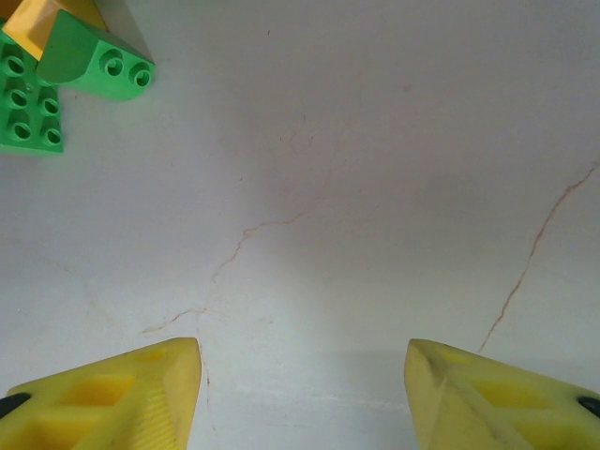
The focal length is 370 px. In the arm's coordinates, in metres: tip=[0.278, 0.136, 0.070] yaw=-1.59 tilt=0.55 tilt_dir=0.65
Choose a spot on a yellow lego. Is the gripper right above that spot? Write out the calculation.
Yellow lego: pixel (30, 23)
Spot straight below the gripper: (354, 303)
Error right in the picture ~ -0.147 m
Error up in the picture ~ 0.123 m
Picture right, in the arm's axes = (cos(yaw), sin(yaw)) = (cos(-1.59), sin(-1.59)) = (-0.019, -1.000)
Picture up, in the arm's axes = (-sin(yaw), cos(yaw)) = (1.000, -0.019)
Move = error right * picture right + error up * picture up = -0.147 * (-0.019, -1.000) + 0.123 * (1.000, -0.019) = (0.126, 0.145) m
Goal = tip + move = (0.278, 0.136) + (0.126, 0.145) = (0.404, 0.281) m
Distance to move = sqrt(0.126**2 + 0.145**2) = 0.192 m
Lined up (within 0.02 m)? 0.192 >= 0.02, so no
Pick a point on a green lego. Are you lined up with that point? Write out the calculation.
Green lego: pixel (84, 58)
Spot straight below the gripper: (354, 303)
Error right in the picture ~ -0.108 m
Error up in the picture ~ 0.100 m
Picture right, in the arm's axes = (cos(yaw), sin(yaw)) = (cos(-1.59), sin(-1.59)) = (-0.019, -1.000)
Picture up, in the arm's axes = (-sin(yaw), cos(yaw)) = (1.000, -0.019)
Move = error right * picture right + error up * picture up = -0.108 * (-0.019, -1.000) + 0.100 * (1.000, -0.019) = (0.102, 0.106) m
Goal = tip + move = (0.278, 0.136) + (0.102, 0.106) = (0.380, 0.242) m
Distance to move = sqrt(0.102**2 + 0.106**2) = 0.147 m
Lined up (within 0.02 m)? 0.147 >= 0.02, so no
